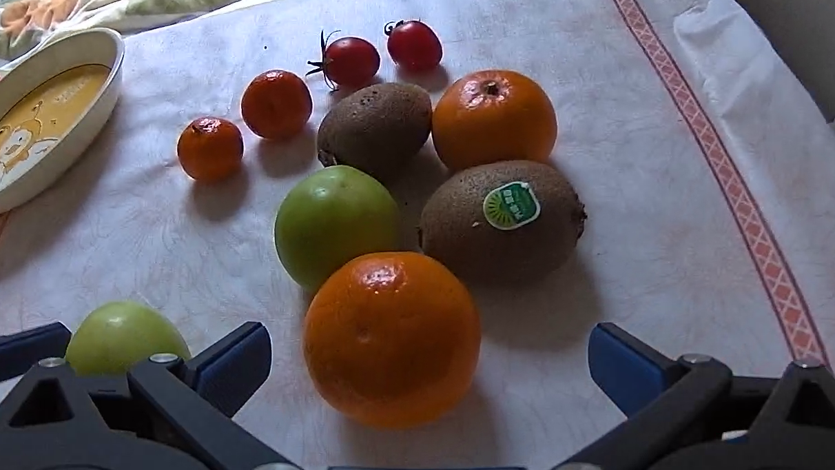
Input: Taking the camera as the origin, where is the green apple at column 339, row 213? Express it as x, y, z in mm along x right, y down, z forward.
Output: (-32, 3, 195)
